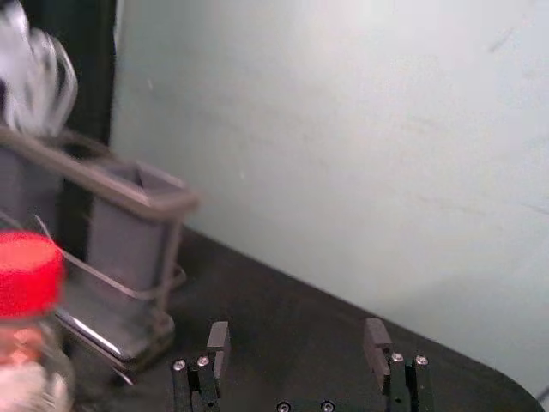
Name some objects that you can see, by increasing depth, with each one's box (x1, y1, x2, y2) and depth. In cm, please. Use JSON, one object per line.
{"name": "gray plastic cup", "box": [87, 162, 188, 307], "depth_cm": 27.0}
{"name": "gray metal utensil rack", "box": [0, 126, 197, 373], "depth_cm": 28.7}
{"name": "gray plastic cup", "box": [0, 148, 62, 233], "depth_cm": 32.0}

